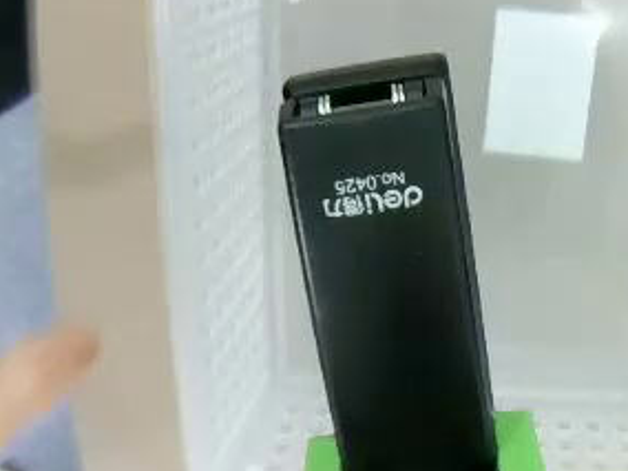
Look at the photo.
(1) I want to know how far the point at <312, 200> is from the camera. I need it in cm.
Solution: 13 centimetres
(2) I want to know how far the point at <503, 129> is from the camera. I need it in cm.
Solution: 27 centimetres
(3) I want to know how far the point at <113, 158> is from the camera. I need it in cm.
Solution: 30 centimetres
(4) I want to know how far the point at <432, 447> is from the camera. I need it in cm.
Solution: 13 centimetres
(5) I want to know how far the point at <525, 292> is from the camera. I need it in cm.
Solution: 29 centimetres
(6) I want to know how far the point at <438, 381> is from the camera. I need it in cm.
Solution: 13 centimetres
